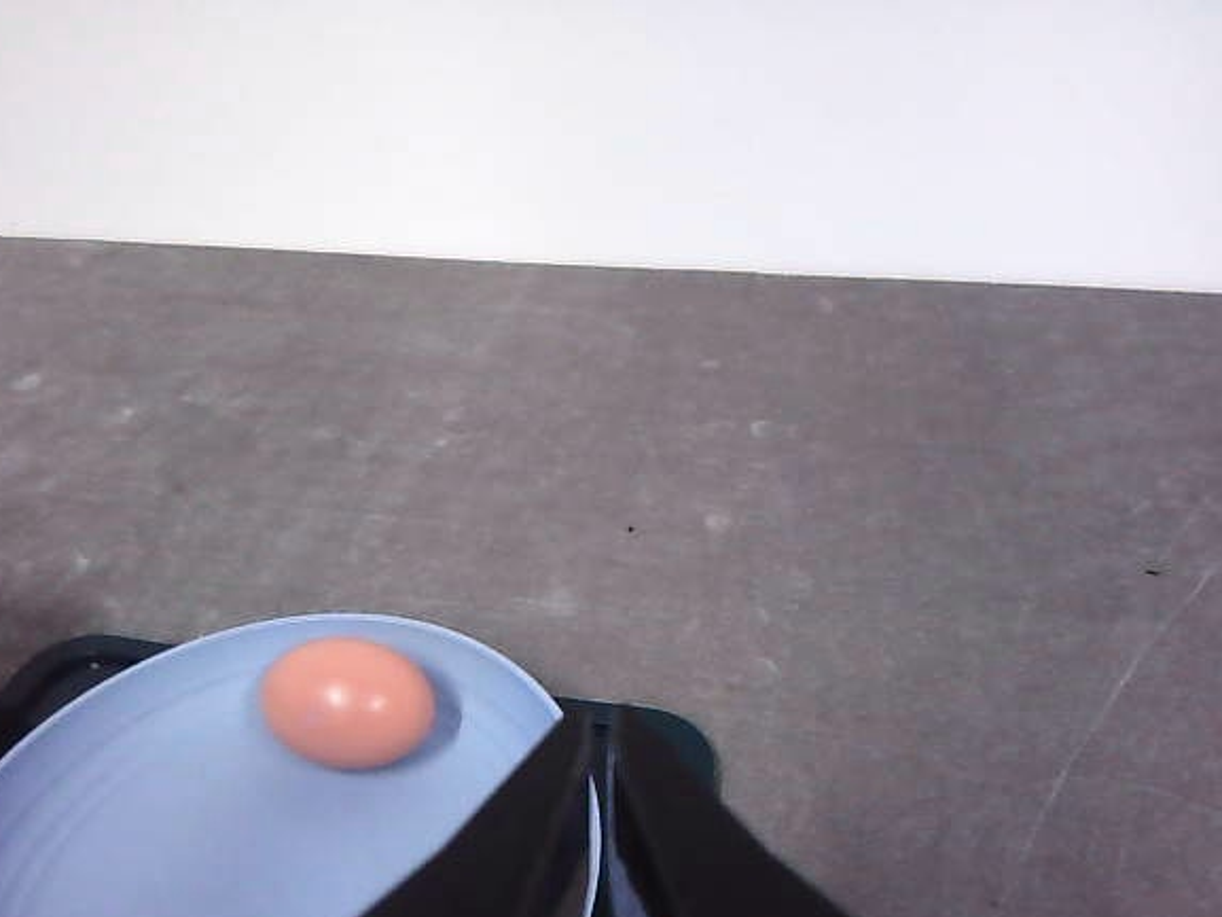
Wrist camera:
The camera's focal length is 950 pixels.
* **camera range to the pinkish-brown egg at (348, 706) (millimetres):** 310
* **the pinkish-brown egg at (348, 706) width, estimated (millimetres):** 58
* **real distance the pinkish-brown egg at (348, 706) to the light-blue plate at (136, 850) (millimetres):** 80
